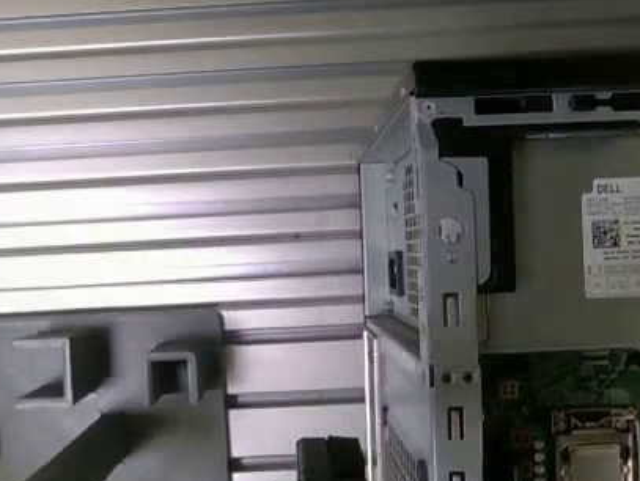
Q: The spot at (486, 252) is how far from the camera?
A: 21.2 cm
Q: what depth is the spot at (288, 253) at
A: 37.7 cm
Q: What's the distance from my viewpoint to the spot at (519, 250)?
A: 22.6 cm
